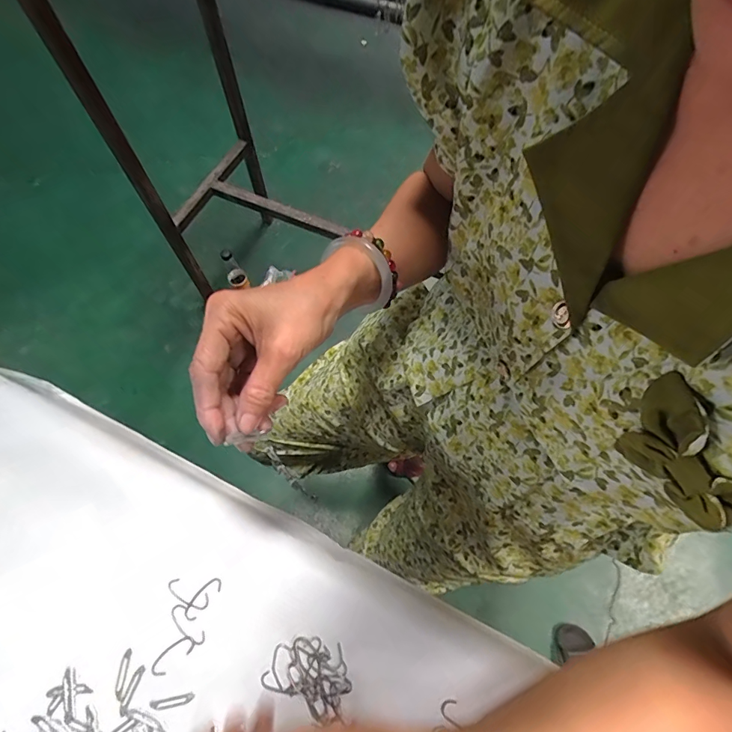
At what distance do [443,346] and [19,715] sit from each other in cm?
45.0

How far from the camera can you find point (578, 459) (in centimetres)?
29.4

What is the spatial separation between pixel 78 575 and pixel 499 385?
1.306 feet

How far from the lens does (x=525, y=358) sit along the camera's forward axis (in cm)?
30.7

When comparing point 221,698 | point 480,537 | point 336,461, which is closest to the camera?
point 221,698

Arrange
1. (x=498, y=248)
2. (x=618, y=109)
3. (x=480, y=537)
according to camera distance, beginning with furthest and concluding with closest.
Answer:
(x=480, y=537) > (x=498, y=248) > (x=618, y=109)

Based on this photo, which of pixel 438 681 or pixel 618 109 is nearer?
pixel 618 109

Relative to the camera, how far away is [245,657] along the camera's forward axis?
1.108ft

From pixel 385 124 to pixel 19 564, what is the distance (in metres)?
1.763

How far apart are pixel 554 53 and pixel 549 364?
0.601ft

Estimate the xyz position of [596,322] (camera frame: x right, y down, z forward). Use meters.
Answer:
(0.136, -0.026, 0.250)

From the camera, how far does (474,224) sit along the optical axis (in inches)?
12.45

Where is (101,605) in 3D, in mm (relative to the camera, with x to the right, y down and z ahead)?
(-220, 199, 352)

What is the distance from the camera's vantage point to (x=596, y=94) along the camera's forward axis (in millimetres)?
203

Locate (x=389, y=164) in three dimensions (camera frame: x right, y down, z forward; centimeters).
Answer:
(9.5, -81.3, 170.2)

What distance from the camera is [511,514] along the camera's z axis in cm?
41.3

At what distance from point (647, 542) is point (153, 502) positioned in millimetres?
442

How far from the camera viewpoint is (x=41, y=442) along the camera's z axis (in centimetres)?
40.7

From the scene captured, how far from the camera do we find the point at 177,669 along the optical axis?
33.4 cm

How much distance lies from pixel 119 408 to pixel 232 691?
1.092m

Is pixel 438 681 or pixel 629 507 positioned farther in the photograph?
pixel 438 681

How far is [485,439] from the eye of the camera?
38.4cm

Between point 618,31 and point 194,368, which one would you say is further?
point 194,368
